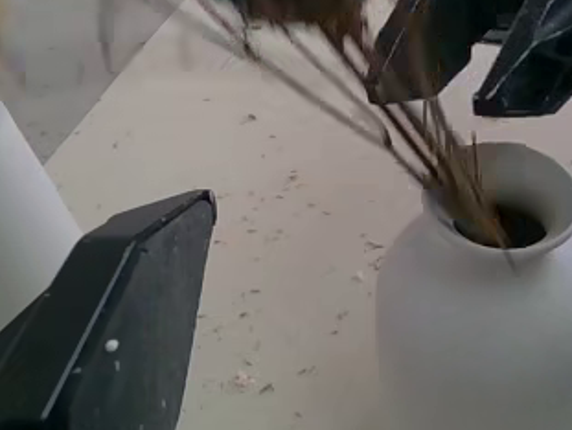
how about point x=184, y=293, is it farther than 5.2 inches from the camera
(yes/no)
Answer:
No.
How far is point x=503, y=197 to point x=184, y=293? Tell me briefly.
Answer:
Around 5.9 inches.
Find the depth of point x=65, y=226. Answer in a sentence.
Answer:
It's 12.4 inches away.
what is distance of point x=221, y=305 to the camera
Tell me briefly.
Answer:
Around 14.2 inches.
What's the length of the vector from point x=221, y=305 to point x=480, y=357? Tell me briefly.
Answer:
Just about 7.0 inches.
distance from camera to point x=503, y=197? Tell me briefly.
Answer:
8.6 inches or so.
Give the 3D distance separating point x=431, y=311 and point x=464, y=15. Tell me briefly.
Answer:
Somewhere around 3.6 inches.
